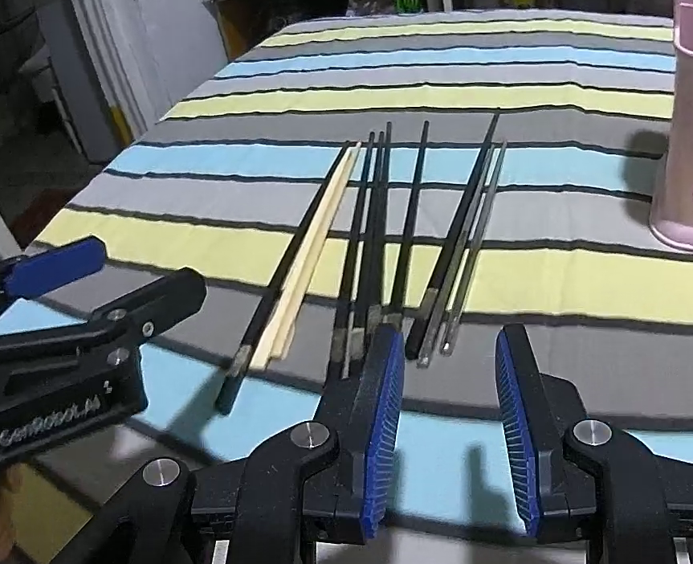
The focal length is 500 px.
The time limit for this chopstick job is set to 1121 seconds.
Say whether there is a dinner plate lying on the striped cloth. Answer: No, there is no dinner plate on the striped cloth.
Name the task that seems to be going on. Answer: Sorting or picking up chopsticks
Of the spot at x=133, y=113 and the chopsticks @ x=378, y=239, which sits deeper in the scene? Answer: The spot at x=133, y=113
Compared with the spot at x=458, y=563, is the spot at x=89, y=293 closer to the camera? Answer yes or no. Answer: No
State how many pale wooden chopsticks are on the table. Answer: There are two pale wooden chopsticks.
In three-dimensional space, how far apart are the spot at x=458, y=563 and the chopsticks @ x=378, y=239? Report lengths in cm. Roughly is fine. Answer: About 18 centimeters
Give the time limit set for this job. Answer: 1121 seconds
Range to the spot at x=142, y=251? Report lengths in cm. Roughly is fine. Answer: About 34 centimeters
